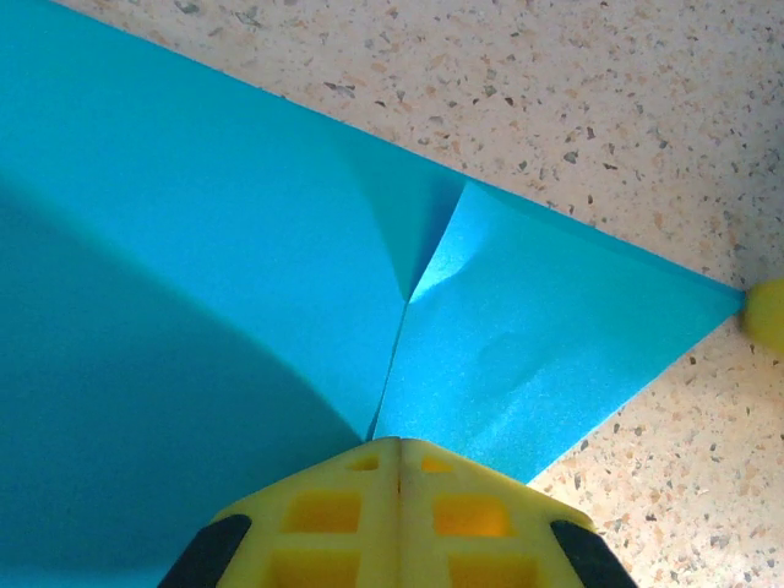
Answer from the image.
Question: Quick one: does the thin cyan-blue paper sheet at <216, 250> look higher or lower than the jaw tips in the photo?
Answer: higher

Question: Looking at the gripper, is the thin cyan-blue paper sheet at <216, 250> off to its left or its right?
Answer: left

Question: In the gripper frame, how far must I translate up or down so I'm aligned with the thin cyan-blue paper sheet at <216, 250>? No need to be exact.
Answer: up by 40 mm

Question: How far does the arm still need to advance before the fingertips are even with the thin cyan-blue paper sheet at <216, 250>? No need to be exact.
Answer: 15 mm

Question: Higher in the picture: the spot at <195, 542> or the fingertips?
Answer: the fingertips

